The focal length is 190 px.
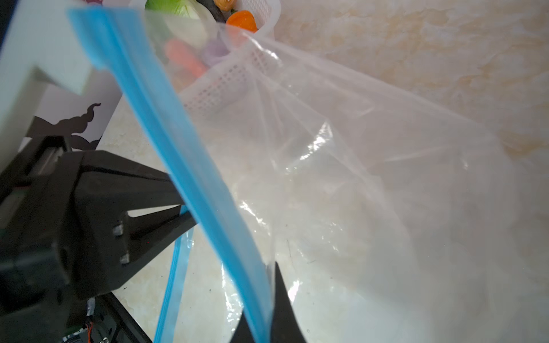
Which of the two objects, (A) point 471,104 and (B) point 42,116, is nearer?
(A) point 471,104

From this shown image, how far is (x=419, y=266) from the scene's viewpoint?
21.8 centimetres

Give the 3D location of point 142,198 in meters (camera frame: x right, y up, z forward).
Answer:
(-0.068, -0.019, 0.105)

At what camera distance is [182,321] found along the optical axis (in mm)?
308

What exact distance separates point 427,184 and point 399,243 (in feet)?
0.248

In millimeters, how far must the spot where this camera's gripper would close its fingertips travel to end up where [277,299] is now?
26

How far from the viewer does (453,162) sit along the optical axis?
23.0 cm

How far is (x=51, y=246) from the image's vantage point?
65 mm

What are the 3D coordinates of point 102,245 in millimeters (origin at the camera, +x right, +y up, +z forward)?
(-84, -40, 98)

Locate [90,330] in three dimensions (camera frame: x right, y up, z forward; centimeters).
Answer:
(-32.2, -29.1, 35.3)

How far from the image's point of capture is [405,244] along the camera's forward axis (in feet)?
0.748

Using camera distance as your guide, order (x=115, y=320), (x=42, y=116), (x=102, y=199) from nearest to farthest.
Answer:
1. (x=102, y=199)
2. (x=115, y=320)
3. (x=42, y=116)

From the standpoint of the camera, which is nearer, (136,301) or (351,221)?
(351,221)

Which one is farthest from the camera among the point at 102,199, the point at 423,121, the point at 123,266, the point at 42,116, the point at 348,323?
the point at 42,116

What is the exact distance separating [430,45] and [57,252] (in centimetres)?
41.5

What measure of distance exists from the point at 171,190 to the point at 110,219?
0.104 feet

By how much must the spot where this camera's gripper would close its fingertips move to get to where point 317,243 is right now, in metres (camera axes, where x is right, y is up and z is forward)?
(0.071, -0.053, 0.169)

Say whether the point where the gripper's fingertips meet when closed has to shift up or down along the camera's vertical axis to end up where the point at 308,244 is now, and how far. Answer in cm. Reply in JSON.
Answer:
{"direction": "down", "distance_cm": 5.7}

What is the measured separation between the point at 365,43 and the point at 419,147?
178mm

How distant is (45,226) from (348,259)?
0.273 metres

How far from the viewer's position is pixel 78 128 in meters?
0.543

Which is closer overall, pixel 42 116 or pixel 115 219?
pixel 115 219

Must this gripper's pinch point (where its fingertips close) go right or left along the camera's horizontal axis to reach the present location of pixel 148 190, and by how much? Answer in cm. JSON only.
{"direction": "left", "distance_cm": 6.4}

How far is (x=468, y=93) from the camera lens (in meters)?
0.242

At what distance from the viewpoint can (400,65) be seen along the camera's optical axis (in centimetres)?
28.2

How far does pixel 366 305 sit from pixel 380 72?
0.979 feet

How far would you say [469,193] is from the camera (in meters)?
0.218
